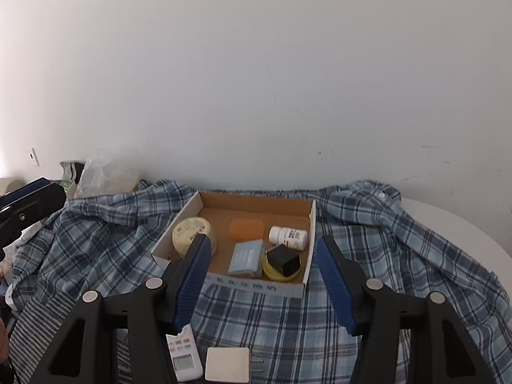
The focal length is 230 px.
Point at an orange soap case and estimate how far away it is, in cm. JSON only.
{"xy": [246, 228], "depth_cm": 39.4}
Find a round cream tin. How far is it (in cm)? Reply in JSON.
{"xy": [188, 231], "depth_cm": 35.1}
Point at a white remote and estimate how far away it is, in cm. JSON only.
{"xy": [184, 356], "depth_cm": 19.7}
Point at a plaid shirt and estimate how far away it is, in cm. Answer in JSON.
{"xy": [412, 248], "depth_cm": 29.3}
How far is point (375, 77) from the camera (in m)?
0.366
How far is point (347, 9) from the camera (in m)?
0.307
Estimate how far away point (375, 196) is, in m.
0.403
